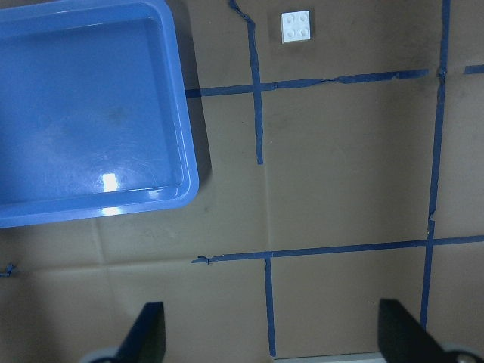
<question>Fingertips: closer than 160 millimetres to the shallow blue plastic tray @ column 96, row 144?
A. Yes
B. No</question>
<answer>B</answer>
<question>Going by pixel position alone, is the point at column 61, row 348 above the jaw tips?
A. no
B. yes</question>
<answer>A</answer>
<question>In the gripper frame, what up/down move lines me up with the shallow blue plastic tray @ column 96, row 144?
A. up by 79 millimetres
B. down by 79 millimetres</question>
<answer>A</answer>
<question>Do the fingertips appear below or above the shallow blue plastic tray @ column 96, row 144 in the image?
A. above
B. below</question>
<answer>B</answer>
